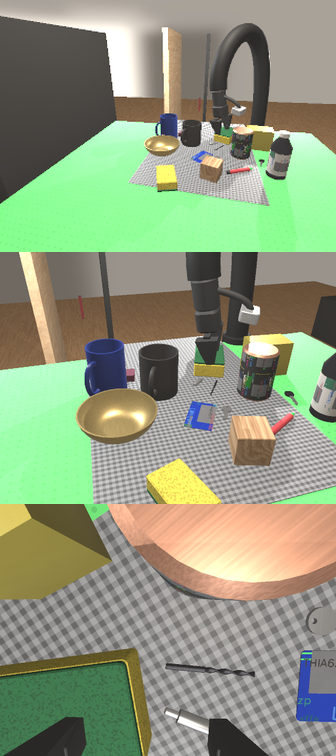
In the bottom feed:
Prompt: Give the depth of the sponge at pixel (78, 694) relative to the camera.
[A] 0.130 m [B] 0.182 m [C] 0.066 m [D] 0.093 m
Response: A

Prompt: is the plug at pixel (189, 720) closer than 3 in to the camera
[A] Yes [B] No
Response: B

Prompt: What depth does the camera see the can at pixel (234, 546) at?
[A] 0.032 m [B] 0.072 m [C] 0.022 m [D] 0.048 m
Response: D

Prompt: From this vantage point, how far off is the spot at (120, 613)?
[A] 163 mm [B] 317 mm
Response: A

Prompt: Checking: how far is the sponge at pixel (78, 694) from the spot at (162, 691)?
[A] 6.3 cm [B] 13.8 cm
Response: A

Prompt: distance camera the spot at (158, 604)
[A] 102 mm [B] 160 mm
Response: B

